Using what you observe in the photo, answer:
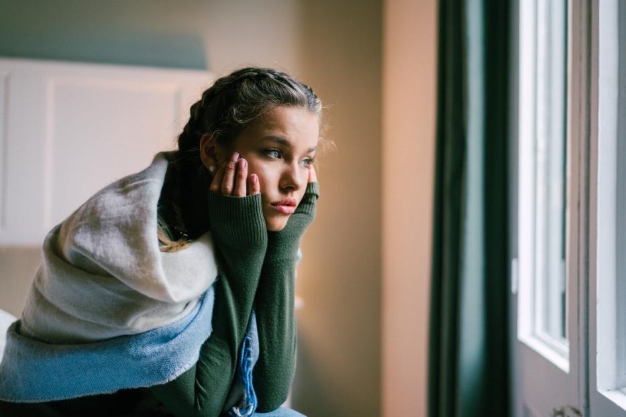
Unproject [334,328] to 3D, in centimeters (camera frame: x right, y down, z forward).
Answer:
(9, 53, 203)

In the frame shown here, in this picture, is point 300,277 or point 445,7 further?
point 300,277

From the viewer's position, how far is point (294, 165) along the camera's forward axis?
786 millimetres

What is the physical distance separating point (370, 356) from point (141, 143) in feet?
4.33

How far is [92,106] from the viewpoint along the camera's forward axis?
1.79 m

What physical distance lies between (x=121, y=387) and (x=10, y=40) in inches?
69.0

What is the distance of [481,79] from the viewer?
1151 millimetres

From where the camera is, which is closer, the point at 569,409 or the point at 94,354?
the point at 94,354

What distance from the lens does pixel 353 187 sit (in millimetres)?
2033

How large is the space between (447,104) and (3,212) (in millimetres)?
1625

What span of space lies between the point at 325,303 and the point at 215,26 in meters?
1.28

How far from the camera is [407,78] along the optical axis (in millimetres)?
1772

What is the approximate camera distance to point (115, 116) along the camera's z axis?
5.92 feet

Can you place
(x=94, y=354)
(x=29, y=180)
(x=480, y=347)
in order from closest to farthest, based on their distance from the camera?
1. (x=94, y=354)
2. (x=480, y=347)
3. (x=29, y=180)

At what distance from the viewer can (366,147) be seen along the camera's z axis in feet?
6.68

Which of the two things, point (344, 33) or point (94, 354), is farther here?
point (344, 33)

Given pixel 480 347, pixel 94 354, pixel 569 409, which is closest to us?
pixel 94 354

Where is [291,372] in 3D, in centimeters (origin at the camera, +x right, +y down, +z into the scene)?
(-4, 31, 87)

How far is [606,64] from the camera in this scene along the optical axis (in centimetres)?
82

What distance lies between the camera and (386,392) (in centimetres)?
202

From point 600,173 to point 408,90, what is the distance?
1021 millimetres

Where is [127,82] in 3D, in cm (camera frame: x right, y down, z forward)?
(-72, -49, 181)

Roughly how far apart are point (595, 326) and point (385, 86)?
4.67ft
